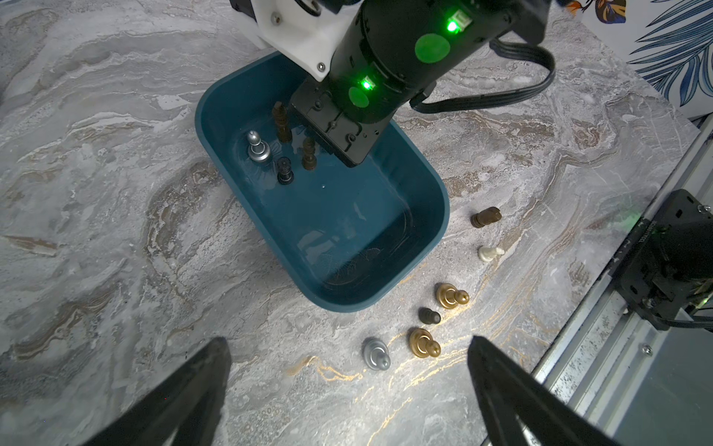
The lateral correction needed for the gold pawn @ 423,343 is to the right.
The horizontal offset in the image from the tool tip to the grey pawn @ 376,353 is two centimetres to the right.
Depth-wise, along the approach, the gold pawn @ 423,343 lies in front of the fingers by ten centimetres.
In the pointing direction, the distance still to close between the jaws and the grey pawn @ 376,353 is nine centimetres.
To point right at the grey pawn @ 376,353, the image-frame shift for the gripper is down.
